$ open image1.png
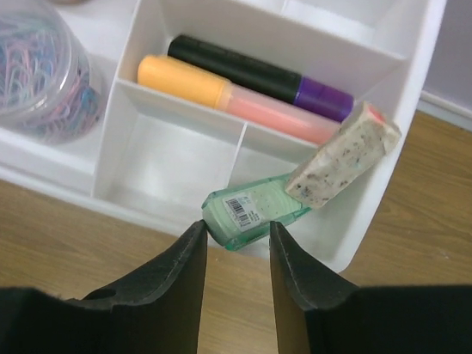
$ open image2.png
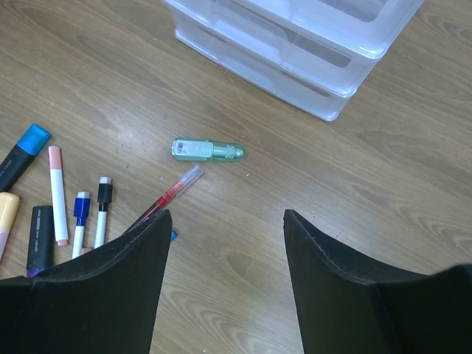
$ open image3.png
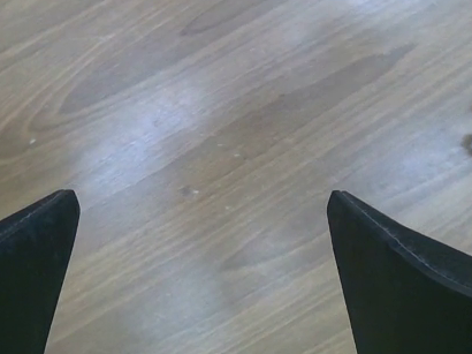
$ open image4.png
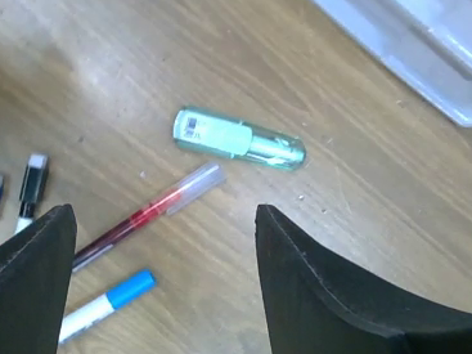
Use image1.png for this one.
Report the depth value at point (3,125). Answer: 0.158 m
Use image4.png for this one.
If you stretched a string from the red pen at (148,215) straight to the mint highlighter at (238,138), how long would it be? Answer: 0.075 m
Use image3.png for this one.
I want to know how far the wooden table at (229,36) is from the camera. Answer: 0.288 m
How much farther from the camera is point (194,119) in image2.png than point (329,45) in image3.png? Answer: 0.069 m
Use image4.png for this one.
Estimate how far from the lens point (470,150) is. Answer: 0.349 m
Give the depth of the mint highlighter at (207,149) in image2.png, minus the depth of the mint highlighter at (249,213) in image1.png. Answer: 0.195 m
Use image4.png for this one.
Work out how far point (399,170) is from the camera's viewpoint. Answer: 0.344 m
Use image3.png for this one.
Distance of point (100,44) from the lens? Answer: 0.286 m
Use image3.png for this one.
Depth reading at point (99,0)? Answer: 0.282 m
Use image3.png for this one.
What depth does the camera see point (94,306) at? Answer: 0.309 m
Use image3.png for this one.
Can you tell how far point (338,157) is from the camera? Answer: 0.301 m
